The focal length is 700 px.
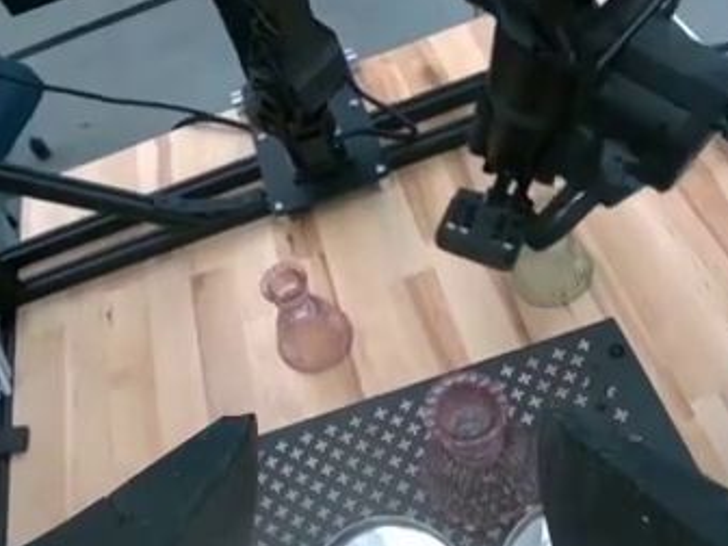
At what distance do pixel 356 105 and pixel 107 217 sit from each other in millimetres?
296

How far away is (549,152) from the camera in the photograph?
44.8 cm

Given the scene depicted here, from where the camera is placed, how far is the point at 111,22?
2.78m

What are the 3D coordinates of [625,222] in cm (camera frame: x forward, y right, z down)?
(63.6, 23.2, -4.5)

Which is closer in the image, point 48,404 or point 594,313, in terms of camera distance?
point 594,313

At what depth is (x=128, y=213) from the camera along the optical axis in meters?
0.70

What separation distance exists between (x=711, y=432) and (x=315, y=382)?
0.31 metres

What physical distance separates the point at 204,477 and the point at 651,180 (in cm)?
36.2

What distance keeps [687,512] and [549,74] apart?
351 mm

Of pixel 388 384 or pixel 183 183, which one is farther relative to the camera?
pixel 183 183

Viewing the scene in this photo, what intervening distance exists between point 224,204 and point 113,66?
2150 mm

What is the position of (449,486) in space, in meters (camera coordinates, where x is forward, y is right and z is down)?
(0.388, 0.048, 0.120)

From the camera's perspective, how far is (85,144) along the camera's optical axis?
7.640 ft

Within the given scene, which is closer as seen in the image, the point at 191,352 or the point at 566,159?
the point at 566,159

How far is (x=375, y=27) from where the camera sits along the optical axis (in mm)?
2458

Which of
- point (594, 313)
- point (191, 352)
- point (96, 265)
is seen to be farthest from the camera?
point (96, 265)

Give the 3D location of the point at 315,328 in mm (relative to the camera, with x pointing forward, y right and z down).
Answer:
(603, -43, 48)

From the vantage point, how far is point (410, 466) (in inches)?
15.89

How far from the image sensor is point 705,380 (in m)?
0.54

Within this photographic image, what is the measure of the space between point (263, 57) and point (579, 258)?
0.32 metres

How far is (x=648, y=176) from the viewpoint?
1.269ft

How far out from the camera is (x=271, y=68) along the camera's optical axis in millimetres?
589

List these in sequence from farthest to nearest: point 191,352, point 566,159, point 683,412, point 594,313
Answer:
point 191,352 > point 594,313 > point 683,412 > point 566,159
